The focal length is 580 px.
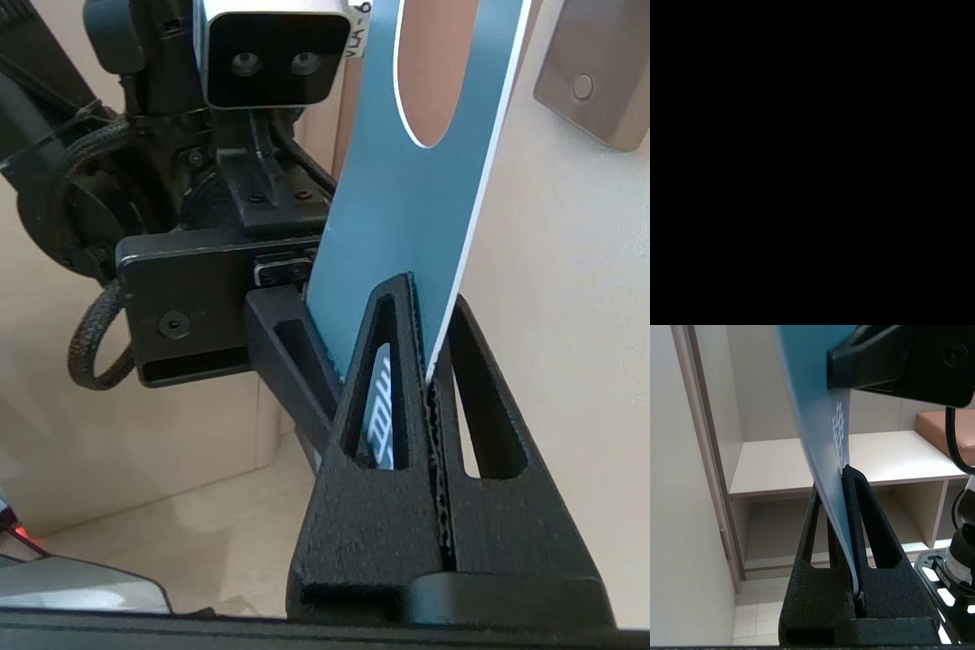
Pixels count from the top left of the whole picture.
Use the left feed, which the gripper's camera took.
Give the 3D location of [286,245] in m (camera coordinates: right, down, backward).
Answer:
(-0.013, -0.027, -0.201)

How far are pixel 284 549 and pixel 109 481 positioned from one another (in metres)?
0.290

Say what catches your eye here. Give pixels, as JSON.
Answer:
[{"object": "sign", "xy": [403, 217]}]

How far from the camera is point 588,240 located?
34.8 centimetres

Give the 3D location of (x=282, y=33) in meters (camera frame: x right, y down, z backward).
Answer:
(-0.013, -0.094, -0.189)

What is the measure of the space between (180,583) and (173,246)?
0.827 metres

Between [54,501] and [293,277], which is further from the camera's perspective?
[54,501]

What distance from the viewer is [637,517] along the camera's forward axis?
35.9 centimetres

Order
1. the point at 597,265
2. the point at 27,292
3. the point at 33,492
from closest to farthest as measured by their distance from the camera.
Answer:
the point at 597,265 < the point at 27,292 < the point at 33,492

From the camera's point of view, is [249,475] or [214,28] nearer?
[214,28]

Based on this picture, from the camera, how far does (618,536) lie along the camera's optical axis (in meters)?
0.378

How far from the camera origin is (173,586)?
2.906 feet

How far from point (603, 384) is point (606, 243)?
0.300 feet

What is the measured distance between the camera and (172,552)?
92.2 cm

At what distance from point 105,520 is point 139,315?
0.877m

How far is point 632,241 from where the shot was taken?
319 millimetres

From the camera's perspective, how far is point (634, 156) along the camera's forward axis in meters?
0.306

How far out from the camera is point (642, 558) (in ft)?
1.186
